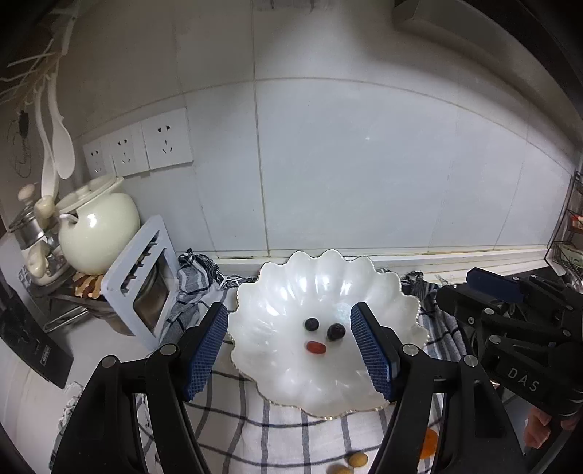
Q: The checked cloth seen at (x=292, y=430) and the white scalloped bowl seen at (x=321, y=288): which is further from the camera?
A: From the camera's viewpoint, the farther of the checked cloth seen at (x=292, y=430) and the white scalloped bowl seen at (x=321, y=288) is the white scalloped bowl.
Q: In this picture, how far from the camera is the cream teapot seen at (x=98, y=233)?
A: The cream teapot seen at (x=98, y=233) has a depth from the camera of 23.1 centimeters.
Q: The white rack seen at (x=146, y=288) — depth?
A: From the viewpoint of this photo, the white rack seen at (x=146, y=288) is 30.7 centimeters away.
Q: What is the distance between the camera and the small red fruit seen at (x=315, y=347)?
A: The small red fruit seen at (x=315, y=347) sits 30.0 centimeters from the camera.
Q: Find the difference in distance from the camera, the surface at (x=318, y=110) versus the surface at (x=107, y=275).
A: Subtracting the depth of the surface at (x=107, y=275) from that of the surface at (x=318, y=110) gives 6.2 centimeters.
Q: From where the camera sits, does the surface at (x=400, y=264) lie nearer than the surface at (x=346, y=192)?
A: no
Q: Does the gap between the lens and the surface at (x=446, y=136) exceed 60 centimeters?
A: no
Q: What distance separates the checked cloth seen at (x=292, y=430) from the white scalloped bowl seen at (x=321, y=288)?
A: Measured in 3D, the distance from the checked cloth seen at (x=292, y=430) to the white scalloped bowl seen at (x=321, y=288) is 24.5 centimeters.
